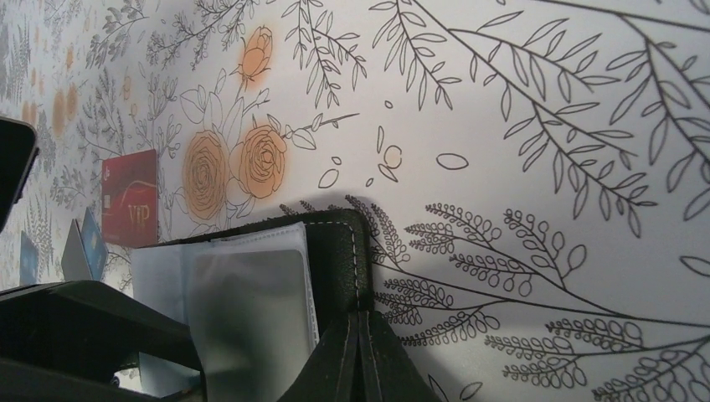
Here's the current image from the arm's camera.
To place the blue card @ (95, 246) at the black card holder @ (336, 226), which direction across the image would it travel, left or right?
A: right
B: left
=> A
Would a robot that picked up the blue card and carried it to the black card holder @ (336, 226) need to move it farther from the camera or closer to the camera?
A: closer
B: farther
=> A
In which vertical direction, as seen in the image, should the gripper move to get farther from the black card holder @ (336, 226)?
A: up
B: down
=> B
